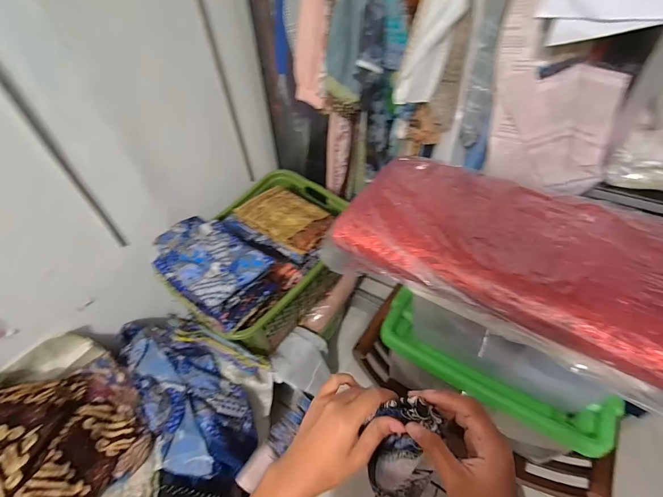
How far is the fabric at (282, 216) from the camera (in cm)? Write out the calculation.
Opposite edges: (236, 207), (315, 249)
Actual size ≈ 27.8 cm
Size in the image = √((315 - 236)² + (249 - 207)²) = 89 px
Focal length ≈ 330 px
Distance from the camera = focal length · actual size / size in the image = 330 · 27.8 / 89 = 103.1 cm
